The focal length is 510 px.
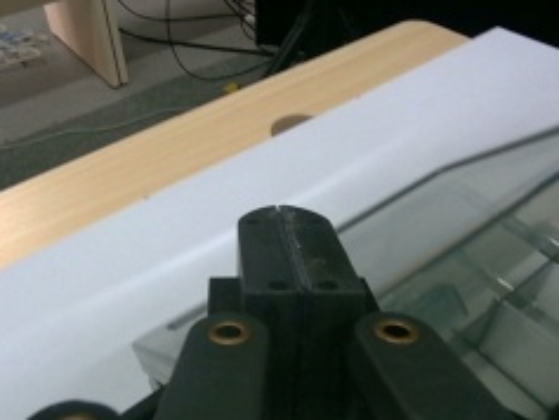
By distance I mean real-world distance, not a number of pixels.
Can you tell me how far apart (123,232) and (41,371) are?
10.0cm

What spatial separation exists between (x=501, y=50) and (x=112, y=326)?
1.436 ft

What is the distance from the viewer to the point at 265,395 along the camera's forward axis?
0.061 meters

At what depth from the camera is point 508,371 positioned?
24.5 centimetres

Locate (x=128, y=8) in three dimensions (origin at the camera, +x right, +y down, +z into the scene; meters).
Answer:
(-0.651, -0.867, 2.157)

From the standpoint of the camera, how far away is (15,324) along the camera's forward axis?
0.268 meters

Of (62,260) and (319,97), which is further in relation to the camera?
(319,97)

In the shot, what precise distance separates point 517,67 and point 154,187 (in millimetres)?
344

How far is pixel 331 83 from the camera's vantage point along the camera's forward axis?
493 mm

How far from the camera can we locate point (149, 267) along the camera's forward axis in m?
0.299

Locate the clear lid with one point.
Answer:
(491, 185)

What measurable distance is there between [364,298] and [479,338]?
19.7 cm

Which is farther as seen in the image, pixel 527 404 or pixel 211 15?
pixel 211 15

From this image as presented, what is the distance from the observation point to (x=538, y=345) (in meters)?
0.227

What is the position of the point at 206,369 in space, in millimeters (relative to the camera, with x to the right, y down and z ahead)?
(-9, 20, 62)

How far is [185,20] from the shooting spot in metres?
2.101

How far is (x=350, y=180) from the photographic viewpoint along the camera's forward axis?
14.22 inches

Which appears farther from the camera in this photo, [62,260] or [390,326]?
[62,260]
